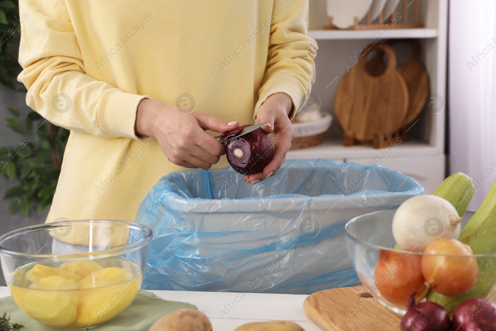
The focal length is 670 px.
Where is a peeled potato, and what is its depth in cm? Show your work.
Location: (106, 300)
Endpoints: (76, 318), (141, 278)
Size in the image = √((141 - 76)² + (318 - 278)²) = 76 px
True size ≈ 8.7 cm
Distance from the camera = focal length · true size / size in the image = 670 · 8.7 / 76 = 76.7 cm
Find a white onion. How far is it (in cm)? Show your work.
Location: (424, 222)
Endpoints: (393, 230), (458, 213)
Size in the image = √((458 - 393)² + (230 - 213)²) = 67 px
True size ≈ 7.5 cm
Distance from the camera = focal length · true size / size in the image = 670 · 7.5 / 67 = 75.0 cm
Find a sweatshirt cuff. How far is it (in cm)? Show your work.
Location: (118, 113)
Endpoints: (113, 88), (124, 137)
Size in the image = √((124 - 113)² + (137 - 88)²) = 50 px
True size ≈ 8.2 cm
Distance from the camera = focal length · true size / size in the image = 670 · 8.2 / 50 = 109.9 cm
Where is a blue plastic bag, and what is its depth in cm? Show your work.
Location: (263, 226)
Endpoints: (152, 246), (421, 192)
Size in the image = √((421 - 152)² + (246 - 192)²) = 274 px
True size ≈ 40.2 cm
Distance from the camera = focal length · true size / size in the image = 670 · 40.2 / 274 = 98.3 cm
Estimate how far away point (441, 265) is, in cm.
70.5
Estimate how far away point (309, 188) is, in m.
1.259
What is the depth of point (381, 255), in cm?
73.9
